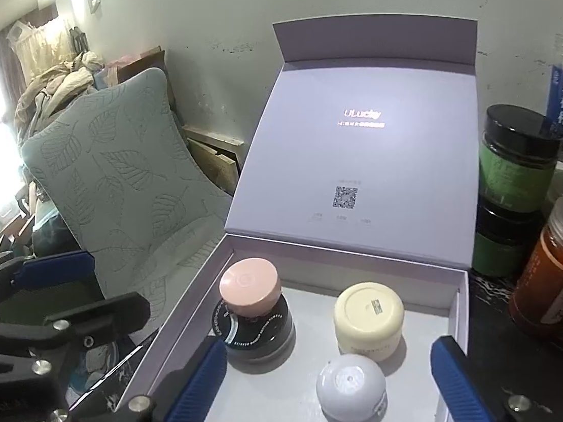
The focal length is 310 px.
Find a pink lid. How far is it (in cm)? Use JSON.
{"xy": [250, 282], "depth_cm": 24.7}
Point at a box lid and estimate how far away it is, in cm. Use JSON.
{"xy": [362, 156], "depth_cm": 27.0}
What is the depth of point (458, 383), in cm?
9.2
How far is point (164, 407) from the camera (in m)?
0.07
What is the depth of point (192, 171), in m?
0.81
